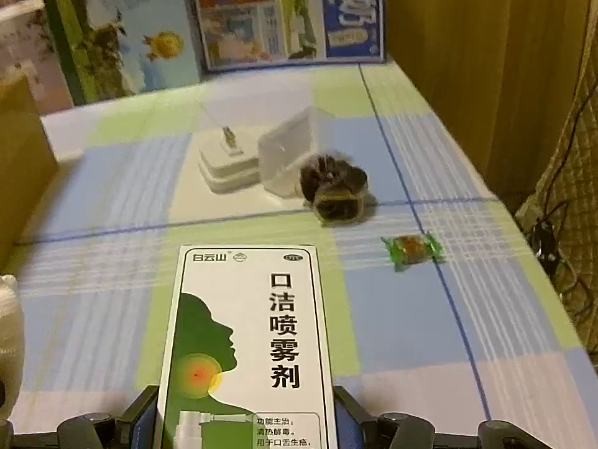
The real-world distance between the green-wrapped candy at 412,249 and the dark scrunchie at 336,187 is approximately 0.082 m.
The physical width of the dark scrunchie at 336,187 comes out to 0.057 m.
Comparing how far the green-and-white mouth spray box at 249,370 and the green-wrapped candy at 412,249 are from the camera, the nearer is the green-and-white mouth spray box.
